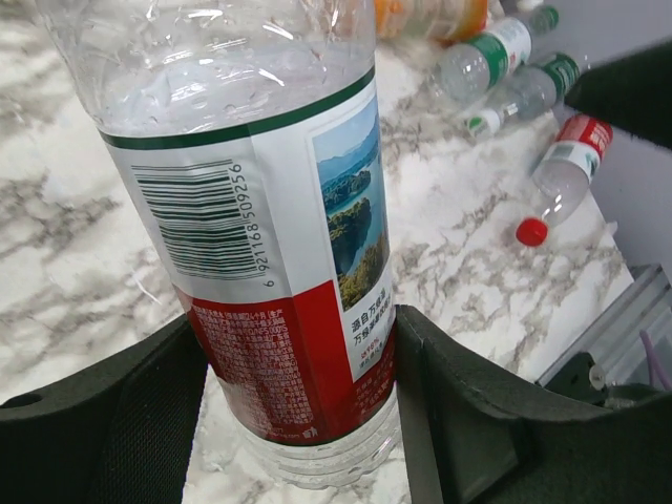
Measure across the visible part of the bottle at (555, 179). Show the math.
Real size ≈ 6.5 cm
Endpoints: (535, 169), (585, 194)
Apparent size = √((585 − 535)² + (194 − 169)²) = 56 px
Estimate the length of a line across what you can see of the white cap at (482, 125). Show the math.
Real size ≈ 3.5 cm
Endpoints: (470, 133), (498, 115)
Apparent size = √((498 − 470)² + (133 − 115)²) = 33 px
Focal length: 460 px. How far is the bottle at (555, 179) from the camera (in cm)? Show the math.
Distance = focal length × real size ÷ apparent size = 460 × 6.5 ÷ 56 = 53.4 cm
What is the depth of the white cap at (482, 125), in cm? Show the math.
Distance = focal length × real size ÷ apparent size = 460 × 3.5 ÷ 33 = 48.8 cm
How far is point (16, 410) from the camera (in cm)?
6.9
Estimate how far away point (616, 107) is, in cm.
14.7
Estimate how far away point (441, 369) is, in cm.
9.0
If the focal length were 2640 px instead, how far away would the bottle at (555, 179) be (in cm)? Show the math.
Distance = focal length × real size ÷ apparent size = 2640 × 6.5 ÷ 56 = 306.4 cm
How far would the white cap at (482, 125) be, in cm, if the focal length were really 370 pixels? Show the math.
Distance = focal length × real size ÷ apparent size = 370 × 3.5 ÷ 33 = 39.2 cm
